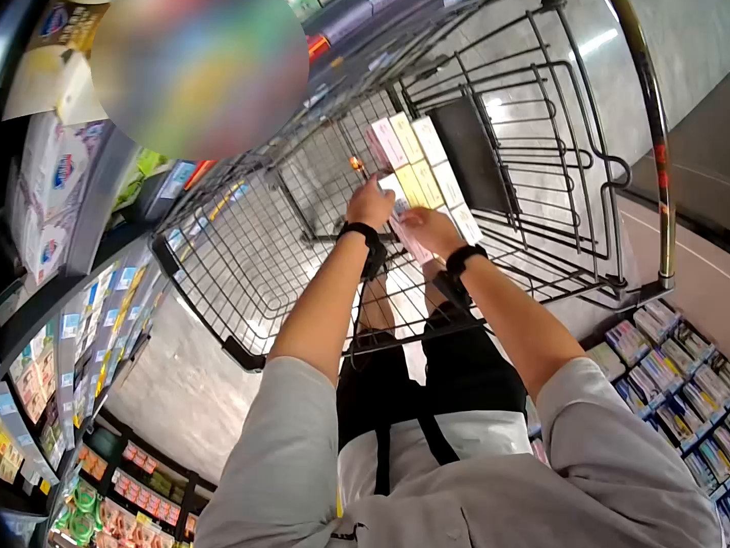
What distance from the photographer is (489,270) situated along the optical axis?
0.391 metres

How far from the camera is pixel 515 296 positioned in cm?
33.9

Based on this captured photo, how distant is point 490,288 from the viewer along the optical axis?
371mm

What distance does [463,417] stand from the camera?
0.512 meters

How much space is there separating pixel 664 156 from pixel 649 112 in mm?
60

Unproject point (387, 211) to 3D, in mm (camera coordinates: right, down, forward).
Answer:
(38, -106, 529)

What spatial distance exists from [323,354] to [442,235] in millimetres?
262

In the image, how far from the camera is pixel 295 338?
1.122 feet

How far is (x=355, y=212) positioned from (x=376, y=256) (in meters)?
0.089

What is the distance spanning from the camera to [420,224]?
0.504 meters

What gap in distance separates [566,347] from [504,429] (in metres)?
0.290

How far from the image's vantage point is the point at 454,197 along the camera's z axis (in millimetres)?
605

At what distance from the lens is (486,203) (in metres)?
0.556

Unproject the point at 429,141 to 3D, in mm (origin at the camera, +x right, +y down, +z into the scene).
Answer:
(119, -256, 560)

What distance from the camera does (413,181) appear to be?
0.601 metres

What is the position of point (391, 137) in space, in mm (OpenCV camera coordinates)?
(45, -262, 560)
